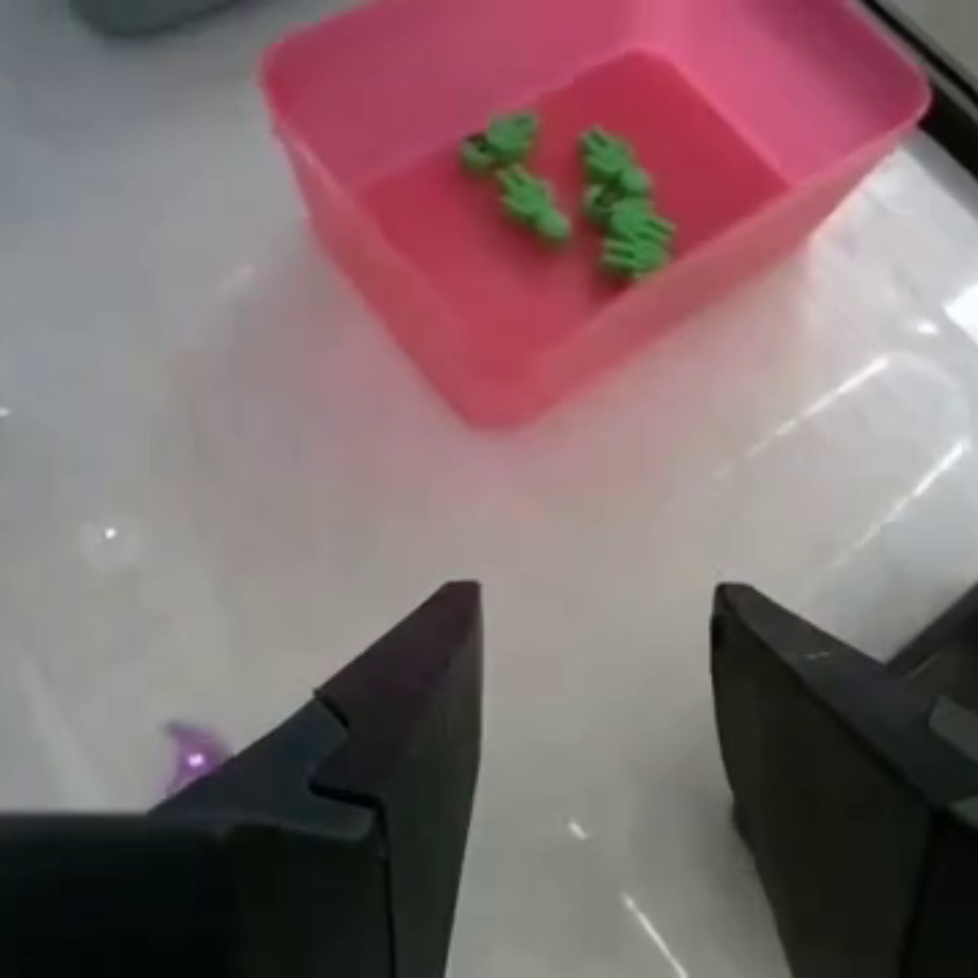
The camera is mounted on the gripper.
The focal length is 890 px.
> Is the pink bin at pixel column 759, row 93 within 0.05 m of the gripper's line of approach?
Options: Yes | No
No
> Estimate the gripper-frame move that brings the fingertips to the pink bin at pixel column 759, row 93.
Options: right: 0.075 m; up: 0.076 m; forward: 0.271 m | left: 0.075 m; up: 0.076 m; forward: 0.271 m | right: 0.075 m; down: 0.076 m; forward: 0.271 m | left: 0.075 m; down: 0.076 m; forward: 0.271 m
right: 0.075 m; up: 0.076 m; forward: 0.271 m
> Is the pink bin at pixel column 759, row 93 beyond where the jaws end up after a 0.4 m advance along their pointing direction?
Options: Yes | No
No
